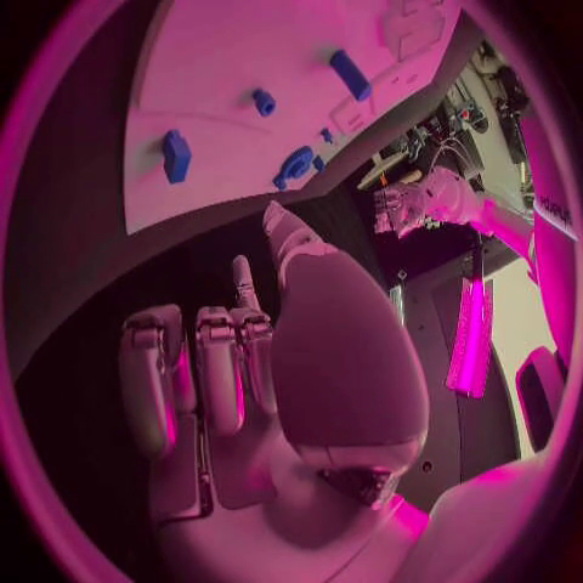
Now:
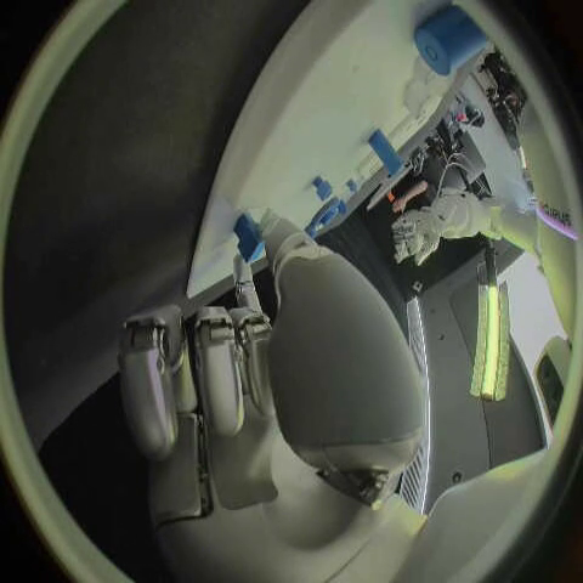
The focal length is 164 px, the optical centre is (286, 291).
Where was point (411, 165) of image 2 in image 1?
[407, 151]
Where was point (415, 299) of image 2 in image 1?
[399, 287]
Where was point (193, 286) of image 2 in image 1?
[130, 220]
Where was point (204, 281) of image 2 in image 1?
[143, 216]
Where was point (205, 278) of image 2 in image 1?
[144, 213]
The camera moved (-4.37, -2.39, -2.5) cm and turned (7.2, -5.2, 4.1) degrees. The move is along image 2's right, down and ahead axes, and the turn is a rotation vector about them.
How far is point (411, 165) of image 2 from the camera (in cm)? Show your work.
In image 1: (407, 151)
Lens distortion: too large to triangulate
Depth: about 105.0 cm
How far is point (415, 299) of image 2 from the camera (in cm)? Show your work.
In image 1: (399, 287)
Lens distortion: too large to triangulate
Depth: about 223.2 cm
